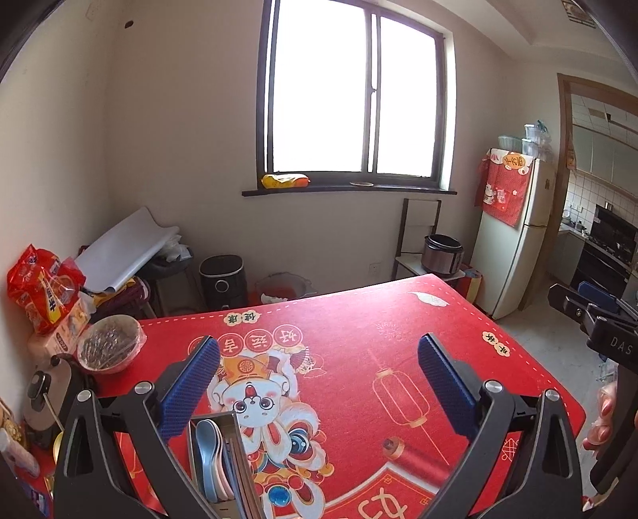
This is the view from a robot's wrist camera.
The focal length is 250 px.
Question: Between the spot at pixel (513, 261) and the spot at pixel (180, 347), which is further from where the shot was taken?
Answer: I think the spot at pixel (513, 261).

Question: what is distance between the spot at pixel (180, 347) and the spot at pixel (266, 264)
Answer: About 0.92 m.

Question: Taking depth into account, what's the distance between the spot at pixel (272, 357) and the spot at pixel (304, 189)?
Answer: It comes to 0.97 m.

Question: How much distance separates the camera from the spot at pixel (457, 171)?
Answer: 1.60 m or so.

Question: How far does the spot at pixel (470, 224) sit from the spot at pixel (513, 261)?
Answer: It's about 0.55 m.

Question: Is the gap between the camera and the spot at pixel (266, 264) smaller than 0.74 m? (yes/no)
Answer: no

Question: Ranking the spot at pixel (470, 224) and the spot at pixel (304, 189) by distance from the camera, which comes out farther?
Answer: Probably the spot at pixel (470, 224).

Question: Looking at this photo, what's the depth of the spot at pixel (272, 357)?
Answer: Looks like 0.52 m.

